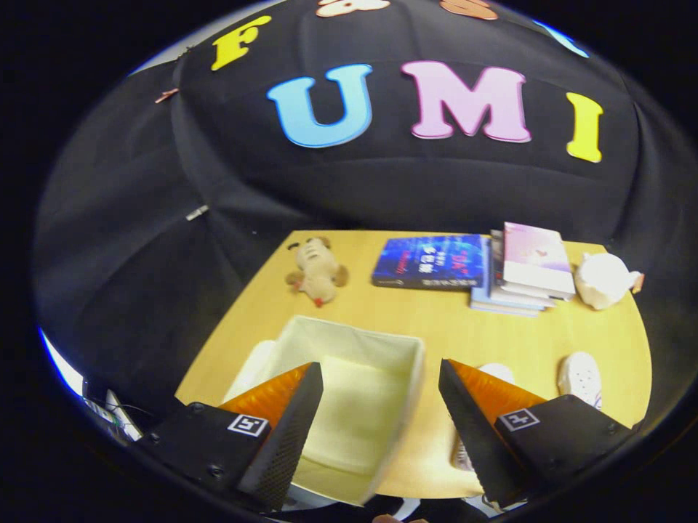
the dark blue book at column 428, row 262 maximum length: 26.0 centimeters
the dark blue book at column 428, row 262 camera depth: 55.8 centimeters
